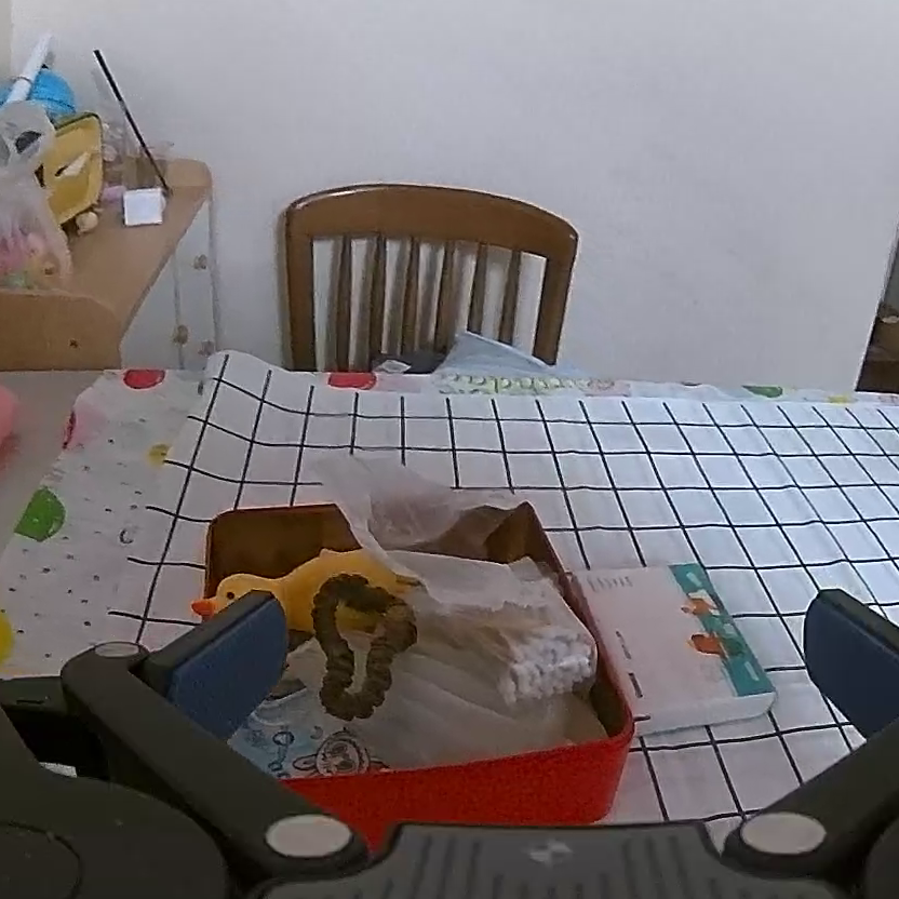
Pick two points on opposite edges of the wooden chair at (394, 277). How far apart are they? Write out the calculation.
True span ~ 45.7 cm
Edges: (280, 277), (572, 277)
Span in pixels = 572 - 280 = 292 px
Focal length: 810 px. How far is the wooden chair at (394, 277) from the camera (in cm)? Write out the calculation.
Distance from the camera = focal length * true span / span in pixels = 810 * 45.7 / 292 = 126.8 cm
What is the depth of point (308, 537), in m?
0.436
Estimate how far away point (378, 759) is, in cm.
32.7
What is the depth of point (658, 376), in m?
1.537
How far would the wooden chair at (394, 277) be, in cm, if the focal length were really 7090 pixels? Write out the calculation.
Distance from the camera = focal length * true span / span in pixels = 7090 * 45.7 / 292 = 1109.6 cm
